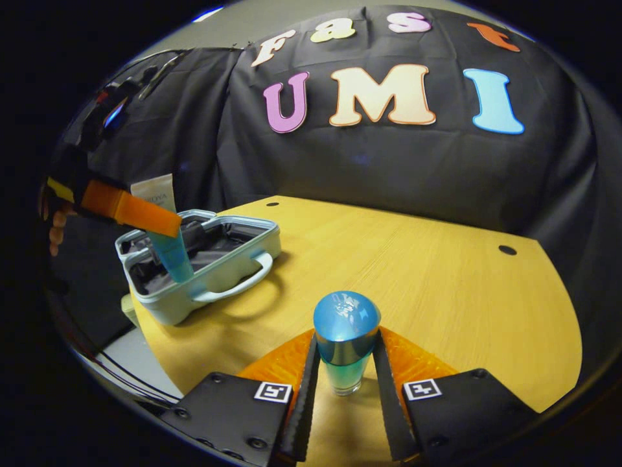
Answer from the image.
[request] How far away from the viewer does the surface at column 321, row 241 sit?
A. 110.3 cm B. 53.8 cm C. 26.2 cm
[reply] B. 53.8 cm
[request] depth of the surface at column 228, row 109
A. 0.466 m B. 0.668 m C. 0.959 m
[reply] C. 0.959 m
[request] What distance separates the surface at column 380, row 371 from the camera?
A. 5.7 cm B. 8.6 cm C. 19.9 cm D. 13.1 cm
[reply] B. 8.6 cm
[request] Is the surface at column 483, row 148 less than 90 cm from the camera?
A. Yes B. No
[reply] A. Yes
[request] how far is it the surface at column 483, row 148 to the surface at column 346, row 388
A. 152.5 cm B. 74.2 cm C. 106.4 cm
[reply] B. 74.2 cm
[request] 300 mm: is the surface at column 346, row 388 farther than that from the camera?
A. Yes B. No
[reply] B. No
